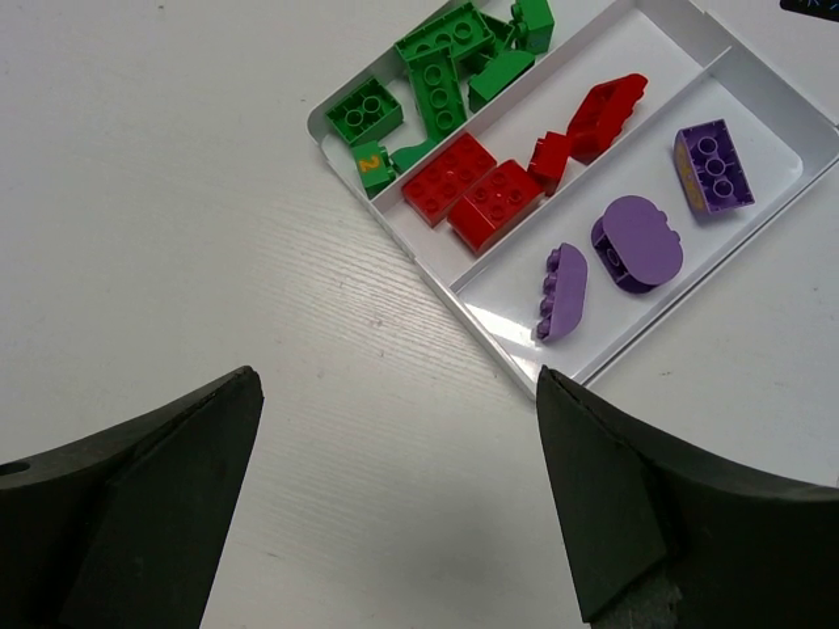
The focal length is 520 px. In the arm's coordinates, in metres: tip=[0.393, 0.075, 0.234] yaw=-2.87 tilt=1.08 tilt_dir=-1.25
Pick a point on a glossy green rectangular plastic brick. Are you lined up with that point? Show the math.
Glossy green rectangular plastic brick: at (433, 72)
Where the gripper would land if lowered vertically: (433, 403)
Error right in the picture ≈ 0.001 m
Error up in the picture ≈ 0.229 m
Picture right, in the arm's axes = (cos(yaw), sin(yaw)) = (cos(-2.87), sin(-2.87)) = (-0.963, -0.268)
Picture up, in the arm's axes = (-sin(yaw), cos(yaw)) = (0.268, -0.963)
Move = error right × picture right + error up × picture up = 0.001 × (-0.963, -0.268) + 0.229 × (0.268, -0.963) = (0.060, -0.221) m
New position = tip + move = (0.393, 0.075) + (0.060, -0.221) = (0.453, -0.146) m
Distance to move = √(0.060² + (-0.221)²) = 0.229 m
Lined up (within 0.02 m)? 0.229 ≥ 0.02, so no
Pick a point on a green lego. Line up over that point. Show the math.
Green lego: at (369, 114)
Where the gripper would land if lowered vertically: (433, 403)
Error right in the picture ≈ -0.046 m
Error up in the picture ≈ 0.206 m
Picture right, in the arm's axes = (cos(yaw), sin(yaw)) = (cos(-2.87), sin(-2.87)) = (-0.963, -0.268)
Picture up, in the arm's axes = (-sin(yaw), cos(yaw)) = (0.268, -0.963)
Move = error right × picture right + error up × picture up = -0.046 × (-0.963, -0.268) + 0.206 × (0.268, -0.963) = (0.100, -0.186) m
New position = tip + move = (0.393, 0.075) + (0.100, -0.186) = (0.493, -0.111) m
Distance to move = √(0.100² + (-0.186)²) = 0.211 m
Lined up before moving (within 0.02 m)? 0.211 ≥ 0.02, so no
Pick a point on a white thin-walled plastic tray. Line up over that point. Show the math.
White thin-walled plastic tray: at (705, 77)
Where the gripper would land if lowered vertically: (433, 403)
Error right in the picture ≈ 0.199 m
Error up in the picture ≈ 0.236 m
Picture right, in the arm's axes = (cos(yaw), sin(yaw)) = (cos(-2.87), sin(-2.87)) = (-0.963, -0.268)
Picture up, in the arm's axes = (-sin(yaw), cos(yaw)) = (0.268, -0.963)
Move = error right × picture right + error up × picture up = 0.199 × (-0.963, -0.268) + 0.236 × (0.268, -0.963) = (-0.128, -0.281) m
New position = tip + move = (0.393, 0.075) + (-0.128, -0.281) = (0.265, -0.206) m
Distance to move = √((-0.128)² + (-0.281)²) = 0.309 m
Lined up before moving (within 0.02 m)? 0.309 ≥ 0.02, so no
